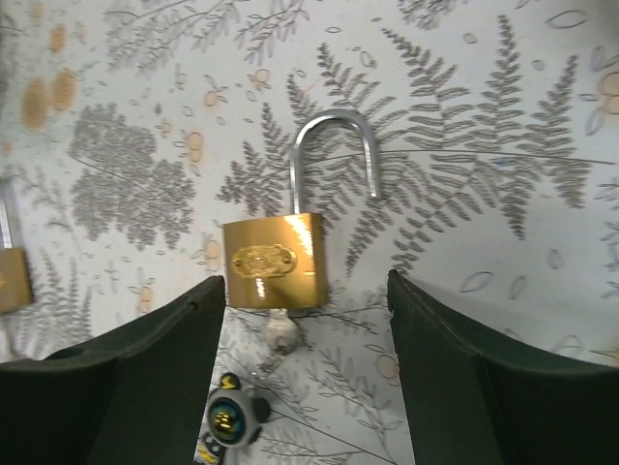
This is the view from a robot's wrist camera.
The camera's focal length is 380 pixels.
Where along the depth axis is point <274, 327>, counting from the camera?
Approx. 17.5 centimetres

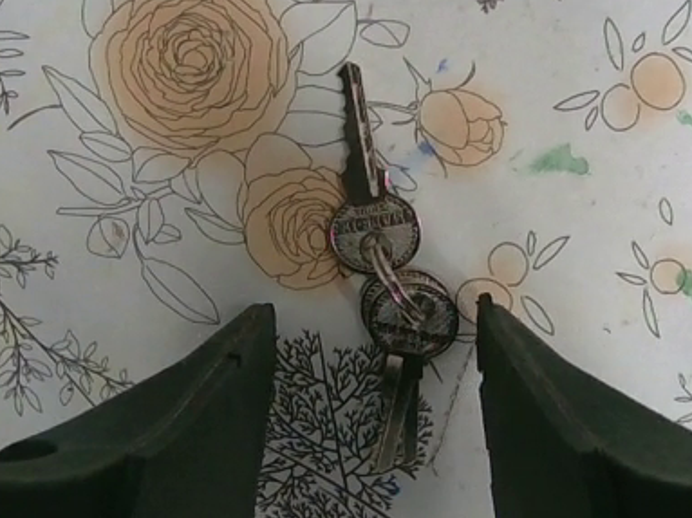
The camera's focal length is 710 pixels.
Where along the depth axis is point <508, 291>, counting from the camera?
Approx. 15.6 centimetres

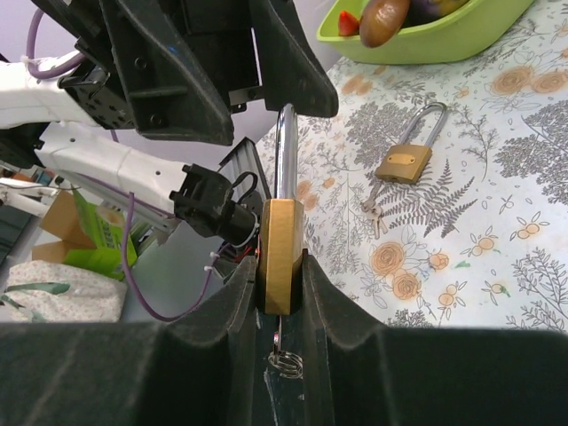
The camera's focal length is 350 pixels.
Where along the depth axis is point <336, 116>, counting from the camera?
Approx. 59.1 centimetres

